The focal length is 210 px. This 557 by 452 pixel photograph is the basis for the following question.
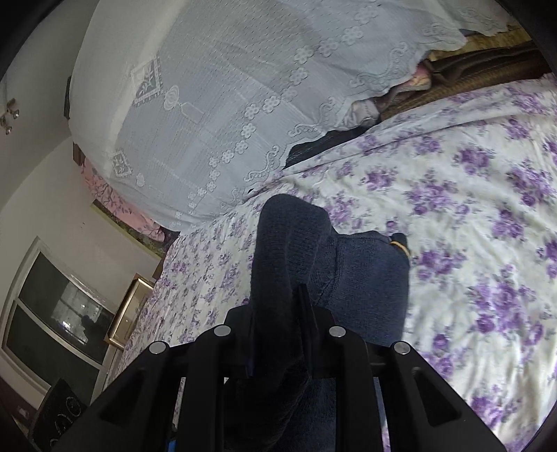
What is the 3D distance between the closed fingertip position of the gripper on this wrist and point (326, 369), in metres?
0.07

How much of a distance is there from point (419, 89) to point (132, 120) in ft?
2.93

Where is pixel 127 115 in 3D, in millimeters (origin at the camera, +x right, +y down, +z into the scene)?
(-564, -447, 544)

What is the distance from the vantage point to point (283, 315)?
0.10 meters

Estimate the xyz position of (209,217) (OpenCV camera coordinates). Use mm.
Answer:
(-310, -83, 902)

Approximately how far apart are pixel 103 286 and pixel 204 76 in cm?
168.3

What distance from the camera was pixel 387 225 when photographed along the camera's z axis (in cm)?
26.2

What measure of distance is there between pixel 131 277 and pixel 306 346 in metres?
1.85

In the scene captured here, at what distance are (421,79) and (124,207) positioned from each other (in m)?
1.81

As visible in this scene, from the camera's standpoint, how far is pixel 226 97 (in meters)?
0.48

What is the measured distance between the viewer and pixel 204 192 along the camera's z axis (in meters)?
0.79

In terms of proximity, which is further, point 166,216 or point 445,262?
point 166,216

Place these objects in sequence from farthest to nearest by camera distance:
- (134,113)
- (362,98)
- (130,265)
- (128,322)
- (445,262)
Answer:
1. (130,265)
2. (128,322)
3. (134,113)
4. (362,98)
5. (445,262)

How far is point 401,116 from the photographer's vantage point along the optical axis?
31.1 centimetres

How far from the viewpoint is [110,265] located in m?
1.32

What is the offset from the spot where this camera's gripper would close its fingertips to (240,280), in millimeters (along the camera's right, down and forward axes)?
(-82, 53, 293)

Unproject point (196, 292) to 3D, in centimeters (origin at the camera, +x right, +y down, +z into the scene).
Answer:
(-23.9, 15.9, 56.0)

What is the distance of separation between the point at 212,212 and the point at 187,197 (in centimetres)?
12.6

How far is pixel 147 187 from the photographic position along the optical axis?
0.82 m

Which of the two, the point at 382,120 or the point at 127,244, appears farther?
the point at 127,244

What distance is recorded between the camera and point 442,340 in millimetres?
132

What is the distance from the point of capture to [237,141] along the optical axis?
59.0 cm

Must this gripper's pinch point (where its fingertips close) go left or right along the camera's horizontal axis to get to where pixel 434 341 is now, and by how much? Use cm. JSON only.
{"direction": "right", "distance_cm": 13.8}

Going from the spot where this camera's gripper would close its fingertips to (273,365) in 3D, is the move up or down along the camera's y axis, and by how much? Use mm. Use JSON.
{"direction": "down", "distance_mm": 28}

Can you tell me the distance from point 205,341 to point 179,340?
0.51 meters

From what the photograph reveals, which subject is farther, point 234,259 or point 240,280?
point 234,259

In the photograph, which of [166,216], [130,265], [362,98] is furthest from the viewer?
[130,265]
